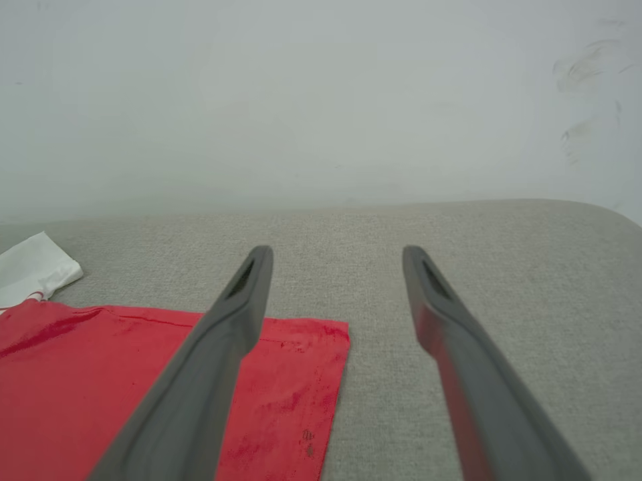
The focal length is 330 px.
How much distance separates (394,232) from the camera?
1.118 feet

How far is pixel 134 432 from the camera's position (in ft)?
0.183

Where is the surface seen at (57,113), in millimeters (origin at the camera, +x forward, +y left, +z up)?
(534, 432, 209)

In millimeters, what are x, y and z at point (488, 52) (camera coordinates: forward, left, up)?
(424, -226, 254)

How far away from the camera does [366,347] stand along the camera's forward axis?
229 millimetres

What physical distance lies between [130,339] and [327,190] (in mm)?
389

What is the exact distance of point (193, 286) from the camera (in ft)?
0.978

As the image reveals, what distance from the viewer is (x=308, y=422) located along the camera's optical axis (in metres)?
0.191

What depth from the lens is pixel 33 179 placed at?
61.6 cm

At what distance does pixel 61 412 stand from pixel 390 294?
24.2 centimetres

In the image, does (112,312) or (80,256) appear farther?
(80,256)

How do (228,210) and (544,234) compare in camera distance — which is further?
(228,210)

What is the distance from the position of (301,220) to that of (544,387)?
0.273 metres

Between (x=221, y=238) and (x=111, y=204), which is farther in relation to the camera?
(x=111, y=204)

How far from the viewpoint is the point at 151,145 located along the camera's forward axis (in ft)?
1.811

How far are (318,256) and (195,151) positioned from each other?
0.352 meters

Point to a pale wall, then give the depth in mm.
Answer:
[334,100], 482 mm

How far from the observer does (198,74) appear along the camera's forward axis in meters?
0.478
